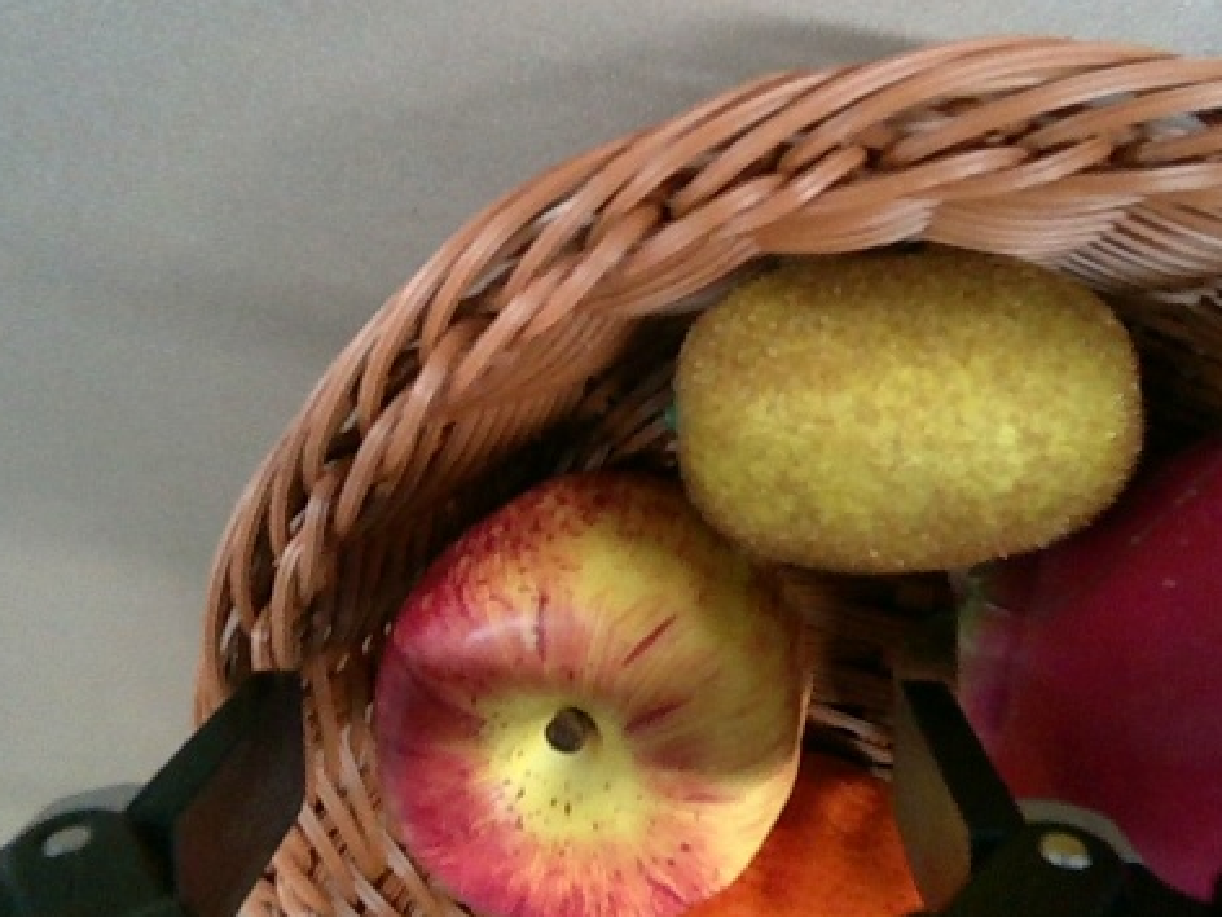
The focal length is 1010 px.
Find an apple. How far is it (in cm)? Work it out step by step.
Position in the image: (594, 690)
Opposite edges: (433, 563), (743, 864)
Size in pixels = √((743 - 433)² + (864 - 563)²) = 432 px
Real size ≈ 6.5 cm
Distance from the camera = focal length · real size / size in pixels = 1010 · 6.5 / 432 = 15.2 cm
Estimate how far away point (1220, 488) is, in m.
0.137
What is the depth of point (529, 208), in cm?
12.5
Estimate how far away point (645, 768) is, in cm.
14.6
